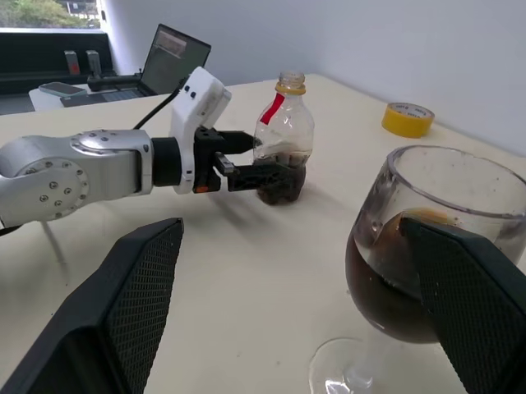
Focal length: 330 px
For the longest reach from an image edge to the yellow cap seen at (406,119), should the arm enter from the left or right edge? left
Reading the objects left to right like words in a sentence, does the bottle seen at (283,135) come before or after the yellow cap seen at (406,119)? before
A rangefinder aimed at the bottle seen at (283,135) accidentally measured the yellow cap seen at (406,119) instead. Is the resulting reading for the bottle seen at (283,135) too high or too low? too high
